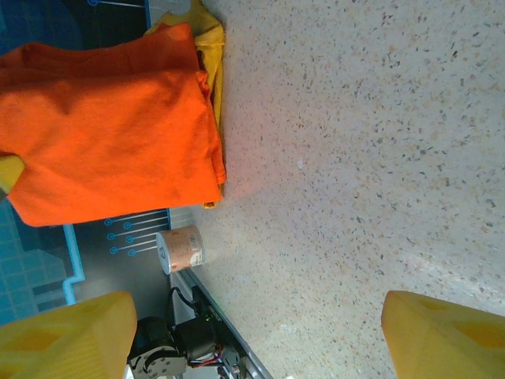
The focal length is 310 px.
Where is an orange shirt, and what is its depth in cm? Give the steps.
Location: (110, 150)
Endpoints: (106, 48), (126, 214)
Apparent size = sqrt((126 - 106)^2 + (214 - 48)^2) = 167 px
True size: about 19.3 cm
Distance from the camera = focal length * true size / apparent size = 310 * 19.3 / 167 = 35.8 cm
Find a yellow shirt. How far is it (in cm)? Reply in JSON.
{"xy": [210, 46], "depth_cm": 34.1}
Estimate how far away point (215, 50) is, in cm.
34.3
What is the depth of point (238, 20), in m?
0.31
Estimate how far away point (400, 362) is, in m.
0.08
